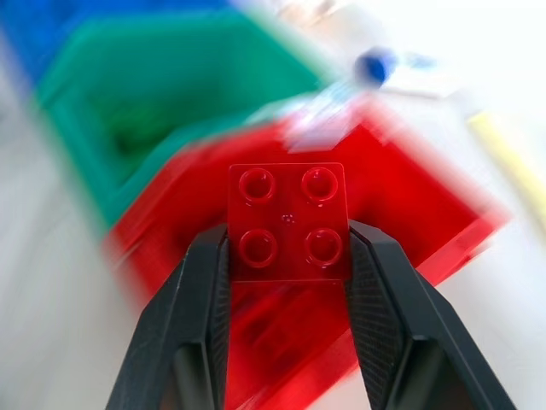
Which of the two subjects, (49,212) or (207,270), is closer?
(207,270)

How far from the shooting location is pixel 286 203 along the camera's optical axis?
0.293 feet

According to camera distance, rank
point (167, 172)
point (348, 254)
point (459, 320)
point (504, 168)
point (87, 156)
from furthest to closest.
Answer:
1. point (504, 168)
2. point (87, 156)
3. point (167, 172)
4. point (348, 254)
5. point (459, 320)

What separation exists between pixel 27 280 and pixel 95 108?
0.12m

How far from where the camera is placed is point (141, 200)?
0.16 m

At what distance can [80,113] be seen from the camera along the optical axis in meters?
0.23

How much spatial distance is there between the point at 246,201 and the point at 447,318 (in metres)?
0.05

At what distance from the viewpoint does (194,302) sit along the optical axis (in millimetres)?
61

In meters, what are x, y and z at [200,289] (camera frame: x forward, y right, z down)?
(0.064, -0.013, 0.016)

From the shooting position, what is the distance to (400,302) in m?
0.06

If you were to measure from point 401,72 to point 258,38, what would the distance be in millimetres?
228

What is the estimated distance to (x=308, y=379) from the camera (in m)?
0.12

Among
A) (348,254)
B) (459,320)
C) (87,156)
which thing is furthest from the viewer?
(87,156)

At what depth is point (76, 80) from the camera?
0.22 meters

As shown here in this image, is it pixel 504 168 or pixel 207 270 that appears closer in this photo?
pixel 207 270

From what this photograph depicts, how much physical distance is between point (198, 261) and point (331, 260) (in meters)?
0.03

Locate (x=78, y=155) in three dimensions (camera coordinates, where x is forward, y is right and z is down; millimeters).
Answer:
(207, -118, -30)

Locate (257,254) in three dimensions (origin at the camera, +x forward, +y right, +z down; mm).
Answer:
(86, -3, 13)

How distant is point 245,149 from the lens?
180 mm

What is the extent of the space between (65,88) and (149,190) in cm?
11.8

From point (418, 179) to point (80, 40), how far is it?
0.23 meters

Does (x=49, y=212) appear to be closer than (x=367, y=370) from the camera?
No

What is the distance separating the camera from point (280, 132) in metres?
0.20
